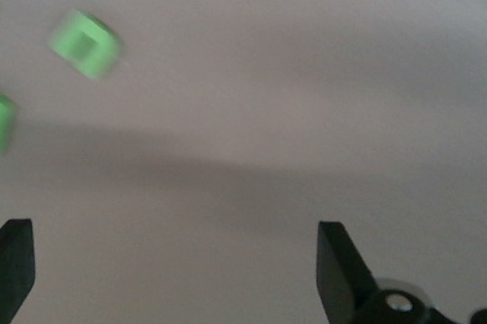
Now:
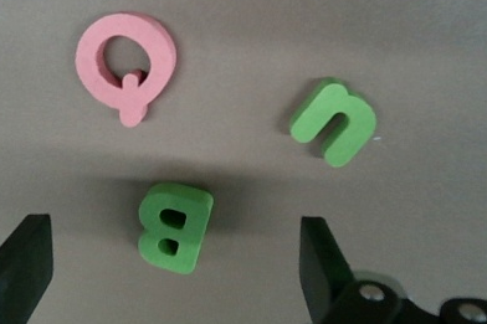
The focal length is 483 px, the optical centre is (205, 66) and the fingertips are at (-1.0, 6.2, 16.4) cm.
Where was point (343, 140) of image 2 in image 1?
[95, 59]
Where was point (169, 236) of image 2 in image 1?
out of view
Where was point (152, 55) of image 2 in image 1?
out of view
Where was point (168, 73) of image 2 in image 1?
out of view
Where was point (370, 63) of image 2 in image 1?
[115, 6]
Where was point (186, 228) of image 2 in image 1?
out of view
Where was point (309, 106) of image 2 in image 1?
[67, 31]
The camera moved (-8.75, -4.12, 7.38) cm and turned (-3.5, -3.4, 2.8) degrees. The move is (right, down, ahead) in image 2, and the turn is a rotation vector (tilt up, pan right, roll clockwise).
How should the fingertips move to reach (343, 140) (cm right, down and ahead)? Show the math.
Match in image 1: (95, 59)
Lens distortion: small
Corrected for the turn = (95, 59) rotated by (3.5, 3.4, -2.8) degrees = (124, 34)
Disparity in x = 124 - 343 = -219 px
Pixels from centre = 124 - 205 = -81 px
Depth = (focal length * move right - pixels from centre * move ahead) / disparity = (483 * (-8.75) - (-81) * 7.38) / (-219) = (-4226.25 - (-597.78)) / (-219) = -3628.47 / (-219) = 16.6 cm
Right of the camera = (x - centre x) * depth / focal length = (343 - 205) * 16.6 / 483 = 4.7 cm
Down from the camera = (y - centre y) * depth / focal length = (140 - 66) * 16.6 / 483 = 2.5 cm
From the fingertips = (right, down, depth) - fingertips = (4.7, 2.5, 16.6) - (-1.0, 6.2, 16.4) = (5.7, -3.7, 0.2) cm
If I closed now, would that point be between the fingertips? no
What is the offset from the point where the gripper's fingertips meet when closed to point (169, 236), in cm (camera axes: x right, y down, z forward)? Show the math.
Match in image 1: out of view, so can't triangulate
Depth ≈ 17.5 cm
Right of the camera = (x - centre x) * depth / focal length = (169 - 205) * 17.5 / 483 = -1.3 cm
Down from the camera = (y - centre y) * depth / focal length = (236 - 66) * 17.5 / 483 = 6.2 cm
From the fingertips = (right, down, depth) - fingertips = (-1.3, 6.2, 17.5) - (-1.0, 6.2, 16.4) = (-0.3, 0.0, 1.1) cm
If I closed now, would that point be between the fingertips? maybe
